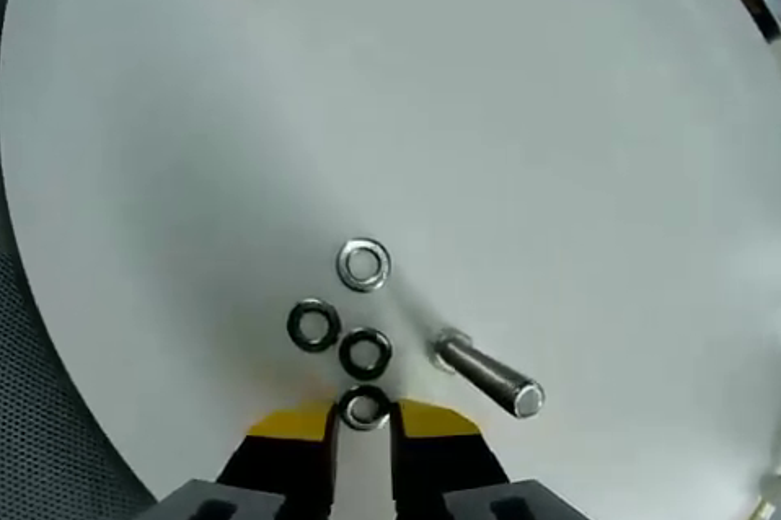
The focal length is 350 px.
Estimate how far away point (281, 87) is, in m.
0.128
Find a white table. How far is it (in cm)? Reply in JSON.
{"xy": [586, 106], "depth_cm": 13.2}
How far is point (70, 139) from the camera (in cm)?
12.4
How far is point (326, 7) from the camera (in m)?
0.131
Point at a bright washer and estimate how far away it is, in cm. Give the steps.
Pixel: (364, 264)
Edges: (336, 265), (390, 265)
Size in pixels = 390 - 336 = 54 px
Real size: about 1.9 cm
Distance from the camera = focal length * real size / size in pixels = 350 * 1.9 / 54 = 12.3 cm
